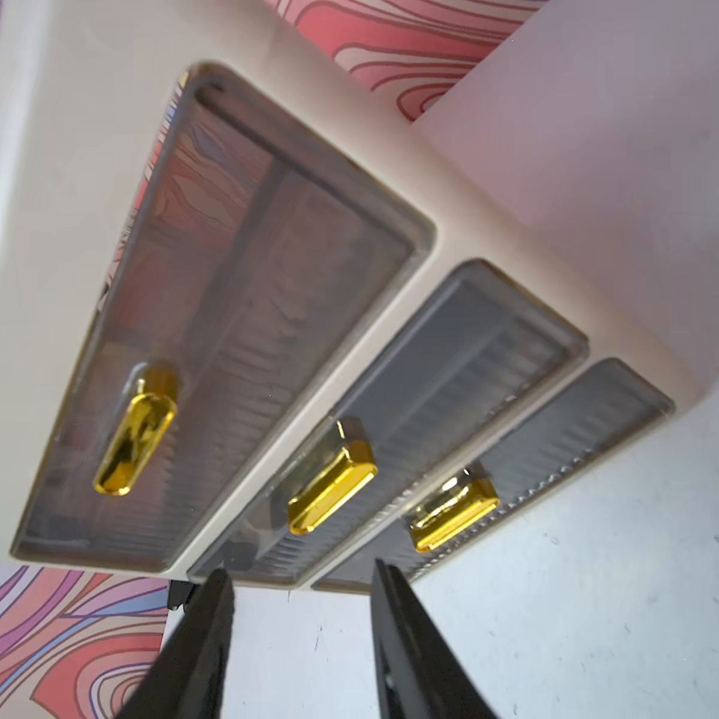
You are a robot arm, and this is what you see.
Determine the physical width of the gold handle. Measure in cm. 1.4 cm.
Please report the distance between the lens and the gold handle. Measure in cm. 12.0 cm.
